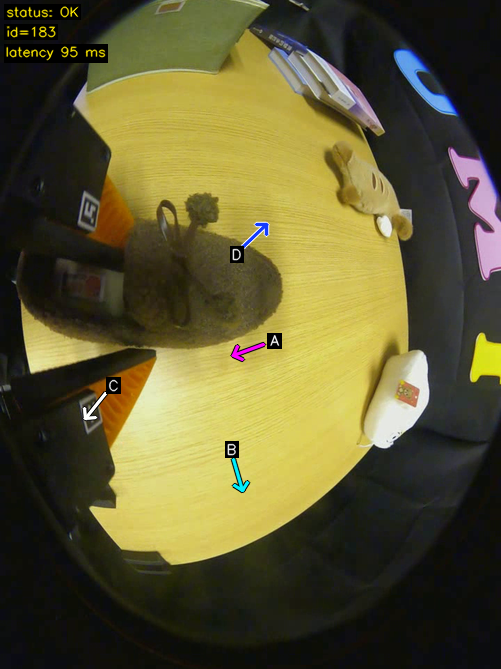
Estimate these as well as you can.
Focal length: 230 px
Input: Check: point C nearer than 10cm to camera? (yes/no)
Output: yes
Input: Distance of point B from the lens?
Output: 22.7cm
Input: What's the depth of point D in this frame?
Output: 22.8cm
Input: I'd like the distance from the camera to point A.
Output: 21.5cm
